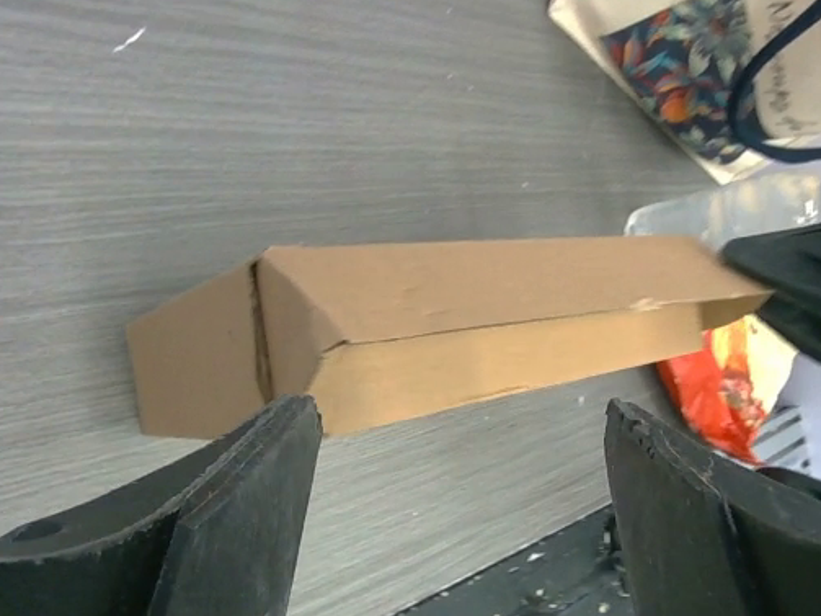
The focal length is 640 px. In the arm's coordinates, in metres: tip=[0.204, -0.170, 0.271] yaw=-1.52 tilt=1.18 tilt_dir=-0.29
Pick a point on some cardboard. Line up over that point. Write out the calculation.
Cardboard: at (395, 332)
Going straight down, the gripper lands at: (162, 434)
Error right in the picture ≈ 0.004 m
Error up in the picture ≈ 0.024 m
Picture right, in the arm's axes = (cos(yaw), sin(yaw)) = (cos(-1.52), sin(-1.52)) = (0.051, -0.999)
Picture up, in the arm's axes = (-sin(yaw), cos(yaw)) = (0.999, 0.051)
Move = error right × picture right + error up × picture up = 0.004 × (0.051, -0.999) + 0.024 × (0.999, 0.051) = (0.024, -0.003) m
Goal = tip + move = (0.204, -0.170) + (0.024, -0.003) = (0.228, -0.173) m
Length of the move = √(0.024² + (-0.003)²) = 0.024 m
Already lined up (within 0.02 m)? 0.024 ≥ 0.02, so no
